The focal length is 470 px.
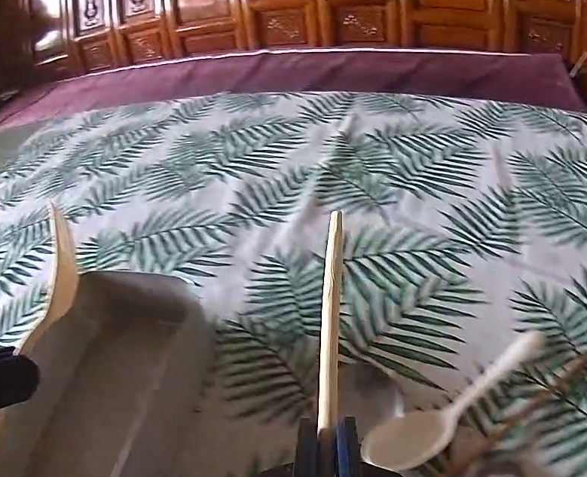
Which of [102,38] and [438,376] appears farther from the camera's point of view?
[102,38]

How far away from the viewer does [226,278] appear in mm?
378

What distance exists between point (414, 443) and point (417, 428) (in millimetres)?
11

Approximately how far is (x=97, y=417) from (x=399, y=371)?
212mm

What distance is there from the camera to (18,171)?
66.4cm

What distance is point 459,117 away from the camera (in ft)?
1.791

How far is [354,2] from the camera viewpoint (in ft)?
3.735

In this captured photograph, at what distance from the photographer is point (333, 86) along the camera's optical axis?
0.951m

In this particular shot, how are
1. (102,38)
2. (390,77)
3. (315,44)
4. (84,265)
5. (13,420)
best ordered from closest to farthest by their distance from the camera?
(13,420) → (84,265) → (390,77) → (315,44) → (102,38)

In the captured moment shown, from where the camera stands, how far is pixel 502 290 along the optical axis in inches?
12.73

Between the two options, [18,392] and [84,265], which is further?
[84,265]

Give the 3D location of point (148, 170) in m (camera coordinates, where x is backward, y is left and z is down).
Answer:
(-0.552, 0.177, -0.087)

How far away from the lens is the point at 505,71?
936 millimetres

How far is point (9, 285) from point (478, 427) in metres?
0.461

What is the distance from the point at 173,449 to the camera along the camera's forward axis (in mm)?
257

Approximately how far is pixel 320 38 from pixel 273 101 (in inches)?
26.99

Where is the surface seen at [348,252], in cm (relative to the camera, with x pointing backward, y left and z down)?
(-38.0, -4.5, 1.2)

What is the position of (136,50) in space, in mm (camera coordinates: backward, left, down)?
(-1421, 526, -648)

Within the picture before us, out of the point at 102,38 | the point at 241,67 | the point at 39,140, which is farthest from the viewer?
the point at 102,38

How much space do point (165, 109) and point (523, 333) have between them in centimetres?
61.1

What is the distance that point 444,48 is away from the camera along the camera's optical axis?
1.102 metres

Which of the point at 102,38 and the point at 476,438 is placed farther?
the point at 102,38

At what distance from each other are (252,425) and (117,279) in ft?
0.483
